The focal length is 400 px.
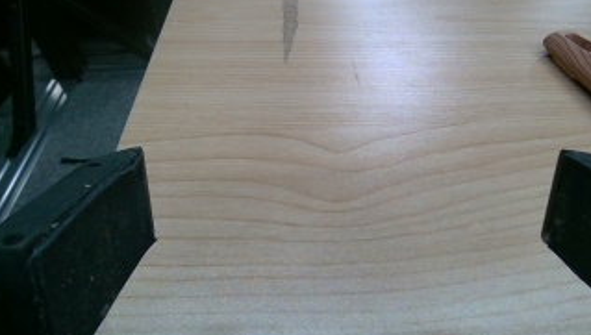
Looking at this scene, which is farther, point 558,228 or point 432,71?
point 432,71

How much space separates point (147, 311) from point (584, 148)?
6.89 inches

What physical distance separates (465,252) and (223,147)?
10.0 cm

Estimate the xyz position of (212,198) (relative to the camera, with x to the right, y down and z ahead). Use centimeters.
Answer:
(-3.1, 1.1, 15.0)

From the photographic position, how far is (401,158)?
160 mm

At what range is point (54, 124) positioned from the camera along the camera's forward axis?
4.427 feet

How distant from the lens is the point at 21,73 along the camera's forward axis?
118.0 cm

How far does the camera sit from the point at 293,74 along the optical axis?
0.199m

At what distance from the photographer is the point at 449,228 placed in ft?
0.453

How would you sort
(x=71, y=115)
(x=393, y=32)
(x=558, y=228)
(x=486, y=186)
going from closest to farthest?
(x=558, y=228)
(x=486, y=186)
(x=393, y=32)
(x=71, y=115)

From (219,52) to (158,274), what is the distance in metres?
0.127

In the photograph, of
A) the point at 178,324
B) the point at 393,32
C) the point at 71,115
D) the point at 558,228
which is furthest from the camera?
the point at 71,115

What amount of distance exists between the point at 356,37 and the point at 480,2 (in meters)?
0.091

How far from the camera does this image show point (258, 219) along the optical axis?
14.3 cm

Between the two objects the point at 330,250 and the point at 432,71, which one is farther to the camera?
the point at 432,71

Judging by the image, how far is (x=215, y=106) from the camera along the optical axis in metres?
0.184

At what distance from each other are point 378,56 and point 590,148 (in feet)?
0.340

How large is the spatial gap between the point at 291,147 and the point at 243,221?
0.040m

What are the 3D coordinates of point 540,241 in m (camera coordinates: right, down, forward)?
(0.082, 0.025, 0.133)

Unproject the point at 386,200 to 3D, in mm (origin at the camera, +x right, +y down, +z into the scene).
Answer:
(33, 12, 147)

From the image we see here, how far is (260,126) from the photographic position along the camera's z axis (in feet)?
0.572

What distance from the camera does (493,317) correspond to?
11.8 centimetres

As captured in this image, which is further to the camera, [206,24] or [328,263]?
[206,24]
